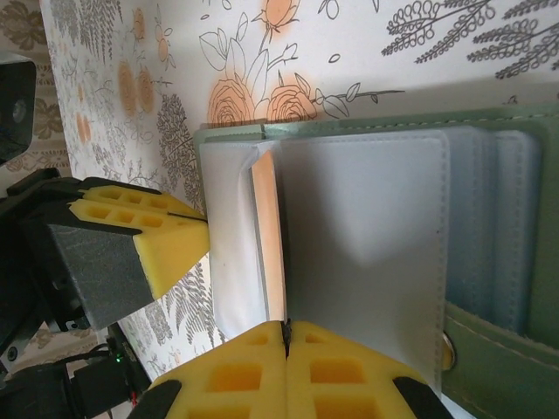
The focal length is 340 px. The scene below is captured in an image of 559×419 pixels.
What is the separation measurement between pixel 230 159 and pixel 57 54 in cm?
45.3

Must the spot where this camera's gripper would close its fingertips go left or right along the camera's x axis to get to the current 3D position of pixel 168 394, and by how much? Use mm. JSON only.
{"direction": "left", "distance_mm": 21}

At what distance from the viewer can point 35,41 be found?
54.4 centimetres

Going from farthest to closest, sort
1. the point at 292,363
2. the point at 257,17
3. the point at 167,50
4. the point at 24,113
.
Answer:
the point at 167,50 → the point at 24,113 → the point at 257,17 → the point at 292,363

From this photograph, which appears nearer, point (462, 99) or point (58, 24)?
point (462, 99)

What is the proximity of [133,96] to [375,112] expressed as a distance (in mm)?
211

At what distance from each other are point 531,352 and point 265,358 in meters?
0.052

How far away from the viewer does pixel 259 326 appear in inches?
3.40

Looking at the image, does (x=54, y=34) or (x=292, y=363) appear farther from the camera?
(x=54, y=34)

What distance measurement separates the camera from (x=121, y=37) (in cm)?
24.1

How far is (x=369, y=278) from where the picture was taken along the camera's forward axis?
0.314 ft

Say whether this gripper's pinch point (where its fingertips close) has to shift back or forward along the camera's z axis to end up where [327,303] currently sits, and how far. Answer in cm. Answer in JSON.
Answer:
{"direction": "forward", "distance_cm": 2.0}

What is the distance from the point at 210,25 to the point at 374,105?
3.76 inches

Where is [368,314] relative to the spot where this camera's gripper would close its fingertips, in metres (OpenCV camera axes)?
(0.024, -0.005, 0.006)

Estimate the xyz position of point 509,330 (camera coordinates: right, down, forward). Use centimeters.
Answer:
(4.9, 2.6, 7.3)

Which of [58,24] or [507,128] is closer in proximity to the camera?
[507,128]

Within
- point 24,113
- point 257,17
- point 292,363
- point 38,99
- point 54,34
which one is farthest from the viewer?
point 38,99

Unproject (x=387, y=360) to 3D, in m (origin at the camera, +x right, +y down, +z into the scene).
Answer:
(0.021, 0.030, 0.068)

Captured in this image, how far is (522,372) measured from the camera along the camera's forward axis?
6.6 centimetres

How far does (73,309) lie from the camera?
163 mm

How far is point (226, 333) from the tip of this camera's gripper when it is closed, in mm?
96

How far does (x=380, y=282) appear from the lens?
0.093 metres

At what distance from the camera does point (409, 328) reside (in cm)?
8.8

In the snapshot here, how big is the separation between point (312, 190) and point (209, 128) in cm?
8.1

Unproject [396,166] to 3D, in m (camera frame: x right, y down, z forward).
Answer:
(0.028, -0.010, 0.083)

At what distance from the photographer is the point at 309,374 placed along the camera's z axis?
6.5 cm

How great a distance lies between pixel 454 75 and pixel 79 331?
0.836 metres
